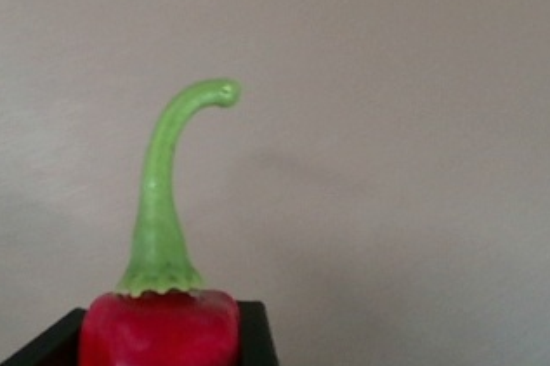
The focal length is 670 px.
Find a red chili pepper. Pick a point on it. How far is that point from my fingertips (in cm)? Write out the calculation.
Where the fingertips would meet: at (162, 363), depth ≈ 16.4 cm
Red chili pepper: at (158, 337), depth ≈ 12.4 cm
Ahead = object depth − fingertip depth = 12.4 − 16.4 = -4.0 cm
Right of the fingertips ≈ 0.2 cm
Down from the fingertips ≈ -2.0 cm
Distance = √(ahead² + right² + down²) = √((-4.0)² + 0.2² + (-2.0)²) = 4.5 cm
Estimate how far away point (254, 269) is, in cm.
25.4
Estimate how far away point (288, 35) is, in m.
0.27
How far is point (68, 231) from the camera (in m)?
0.26
